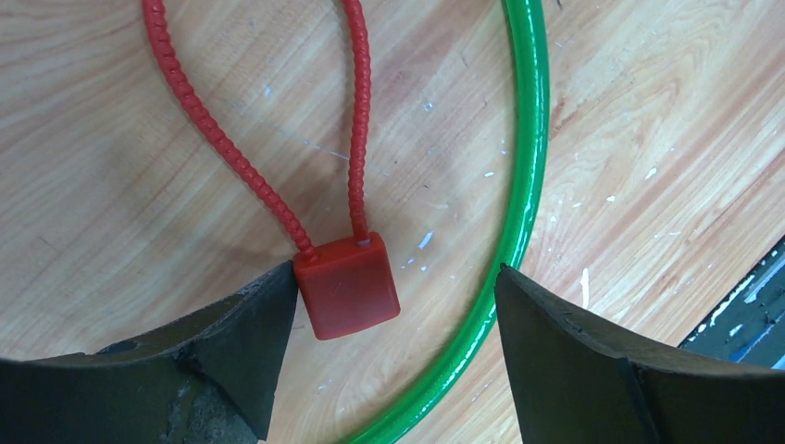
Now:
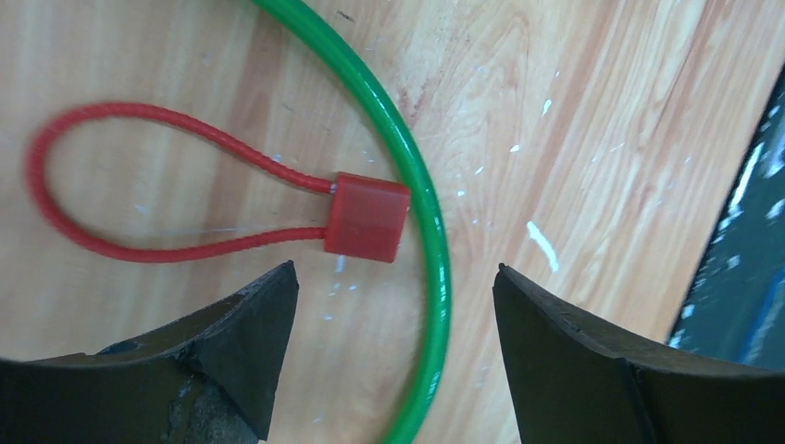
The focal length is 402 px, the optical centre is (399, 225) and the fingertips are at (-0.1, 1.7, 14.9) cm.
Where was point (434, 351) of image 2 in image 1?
[462, 352]
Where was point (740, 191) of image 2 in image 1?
[724, 306]
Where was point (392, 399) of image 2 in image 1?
[398, 387]
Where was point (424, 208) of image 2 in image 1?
[520, 219]
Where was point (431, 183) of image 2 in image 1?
[539, 197]
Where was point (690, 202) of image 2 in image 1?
[692, 301]
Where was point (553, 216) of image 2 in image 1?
[603, 272]
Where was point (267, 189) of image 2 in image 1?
[403, 133]
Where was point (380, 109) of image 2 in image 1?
[535, 108]
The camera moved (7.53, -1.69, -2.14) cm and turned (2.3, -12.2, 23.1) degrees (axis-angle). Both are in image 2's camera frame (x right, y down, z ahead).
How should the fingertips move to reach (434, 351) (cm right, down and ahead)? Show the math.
In image 1: (462, 352)
Lens distortion: small
With the camera's turn undone = (462, 352) rotated by (-2.3, 12.2, -23.1) degrees = (607, 323)
Disparity in x = 607 - 434 = 173 px
Pixels from centre = 607 - 399 = 208 px
Depth = (focal length * move right - pixels from centre * move ahead) / disparity = (402 * 7.53 - 208 * (-2.14)) / 173 = (3027.06 - (-445.12)) / 173 = 3472.18 / 173 = 20.1 cm
Right of the camera = (x - centre x) * depth / focal length = (434 - 399) * 20.1 / 402 = 1.8 cm
Down from the camera = (y - centre y) * depth / focal length = (351 - 225) * 20.1 / 402 = 6.3 cm
From the fingertips = (right, down, depth) - fingertips = (1.8, 6.3, 20.1) - (-0.1, 1.7, 14.9) = (1.9, 4.6, 5.2) cm
Between the fingers? no
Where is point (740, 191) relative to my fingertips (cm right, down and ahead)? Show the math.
In image 1: (724, 306)
Lens distortion: small
With the camera's turn undone = (724, 306) rotated by (-2.3, 12.2, -23.1) degrees = (909, 157)
Disparity in x = 909 - 740 = 169 px
Pixels from centre = 909 - 399 = 510 px
Depth = (focal length * move right - pixels from centre * move ahead) / disparity = (402 * 7.53 - 510 * (-2.14)) / 169 = (3027.06 - (-1091.4)) / 169 = 4118.46 / 169 = 24.4 cm
Right of the camera ~ 21.0 cm
Down from the camera ~ -2.1 cm
From the fingertips = (right, down, depth) - fingertips = (21.0, -2.1, 24.4) - (-0.1, 1.7, 14.9) = (21.1, -3.8, 9.5) cm
Between the fingers? no
